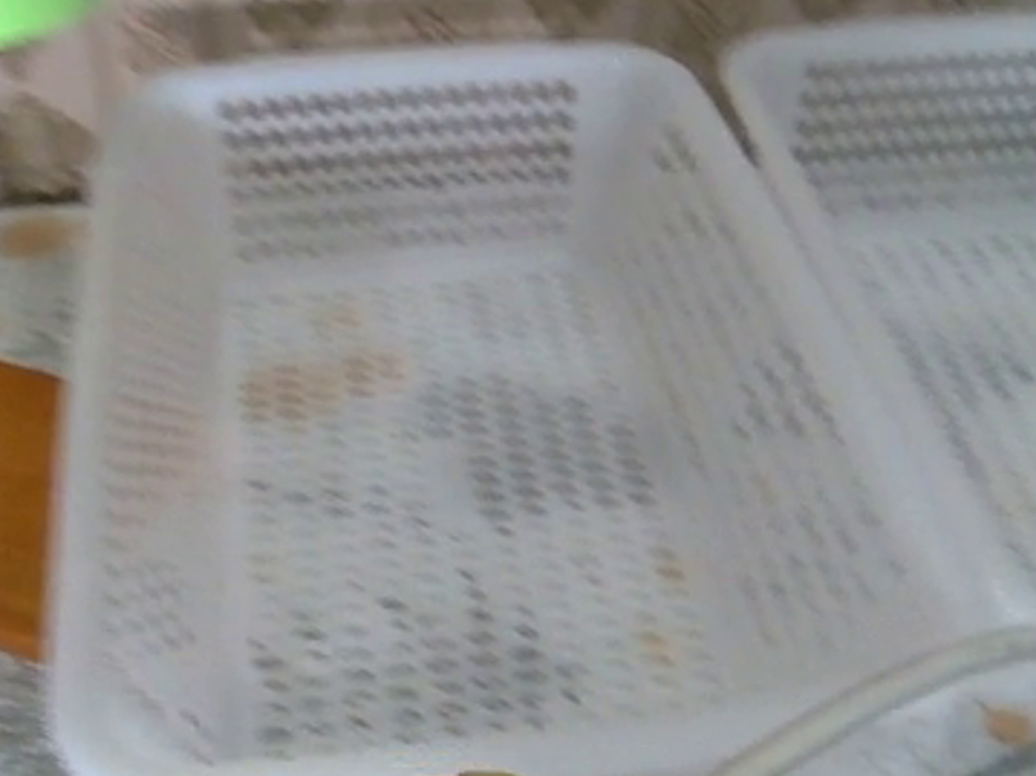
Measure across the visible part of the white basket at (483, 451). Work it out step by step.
Real size ≈ 26.2 cm
Edges: (61, 453), (860, 387)
Size in the image = √((860 − 61)² + (453 − 387)²) = 802 px
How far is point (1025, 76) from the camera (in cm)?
55.5
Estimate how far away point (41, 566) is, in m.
0.43
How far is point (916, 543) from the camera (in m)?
0.34
